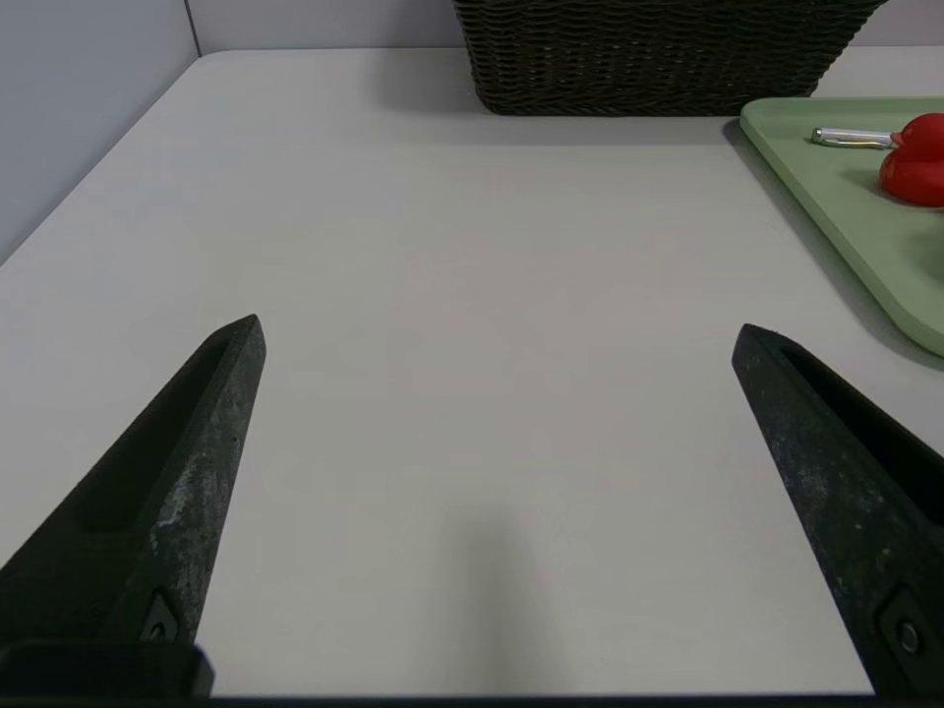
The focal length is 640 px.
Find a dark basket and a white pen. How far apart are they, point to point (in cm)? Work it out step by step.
Dark basket: pixel (574, 57), depth: about 40.8 cm
White pen: pixel (828, 136), depth: about 40.1 cm
Difference in the image plane: about 16.9 cm
Depth difference = 40.8 - 40.1 = 0.7 cm
Distance = sqrt(difference in the image plane^2 + depth difference^2) = sqrt(16.9^2 + 0.7^2) = 16.9 cm
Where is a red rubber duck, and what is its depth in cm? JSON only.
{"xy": [928, 173], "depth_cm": 33.7}
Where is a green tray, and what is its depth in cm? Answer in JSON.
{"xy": [907, 247], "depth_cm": 31.7}
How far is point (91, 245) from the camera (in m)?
0.338
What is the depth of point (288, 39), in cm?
57.4
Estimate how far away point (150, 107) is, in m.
0.486
